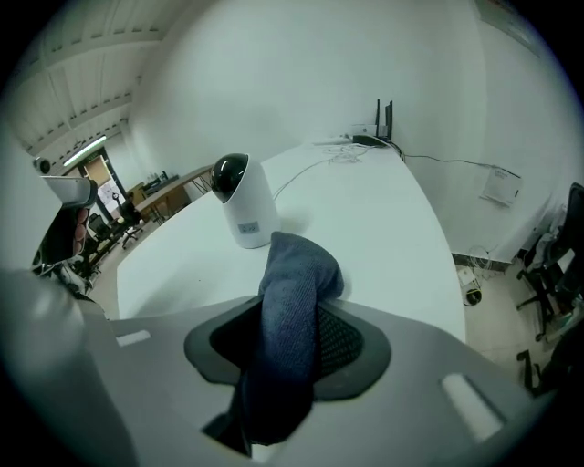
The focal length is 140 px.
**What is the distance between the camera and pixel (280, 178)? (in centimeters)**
37.1 centimeters

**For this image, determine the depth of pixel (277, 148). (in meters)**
1.020 meters

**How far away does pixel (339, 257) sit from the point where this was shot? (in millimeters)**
137 millimeters

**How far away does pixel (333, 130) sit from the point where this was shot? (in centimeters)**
77.5 centimeters

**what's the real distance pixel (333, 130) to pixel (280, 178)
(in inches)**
28.6 inches

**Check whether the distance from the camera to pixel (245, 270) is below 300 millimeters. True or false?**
true

